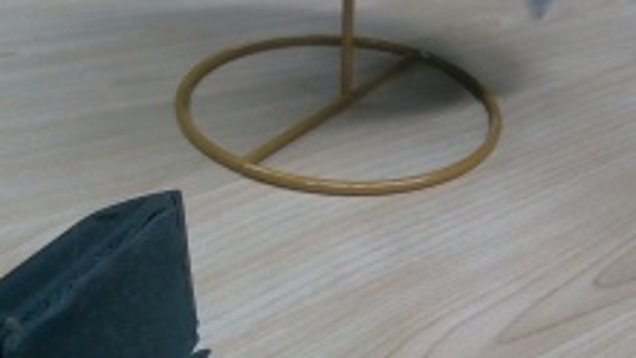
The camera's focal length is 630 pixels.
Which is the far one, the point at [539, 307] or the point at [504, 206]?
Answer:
The point at [504, 206]
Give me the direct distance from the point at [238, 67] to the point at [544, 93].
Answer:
~17.3 cm
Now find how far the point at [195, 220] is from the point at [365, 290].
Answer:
~7.2 cm
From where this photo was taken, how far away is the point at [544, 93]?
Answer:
~34.8 cm
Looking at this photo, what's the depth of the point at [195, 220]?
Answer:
~24.5 cm
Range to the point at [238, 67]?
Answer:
~35.7 cm
